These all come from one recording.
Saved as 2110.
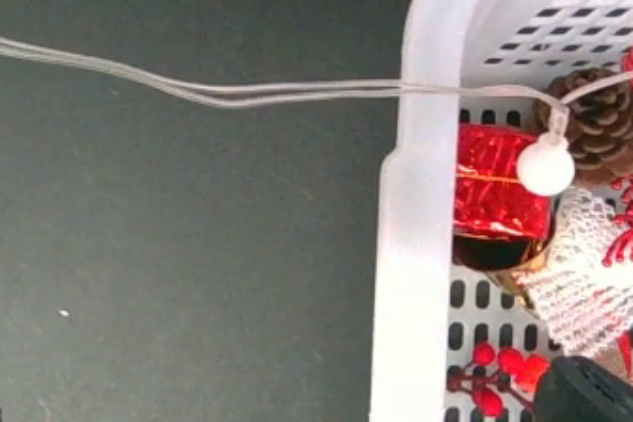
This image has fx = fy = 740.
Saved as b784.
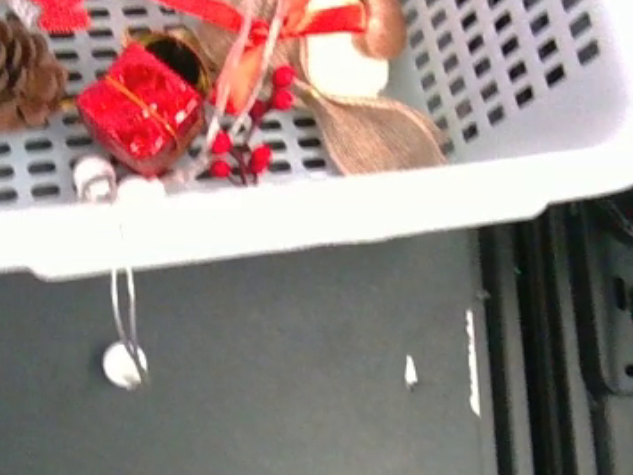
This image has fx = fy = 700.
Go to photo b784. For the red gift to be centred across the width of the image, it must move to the right.
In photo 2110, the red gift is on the right.
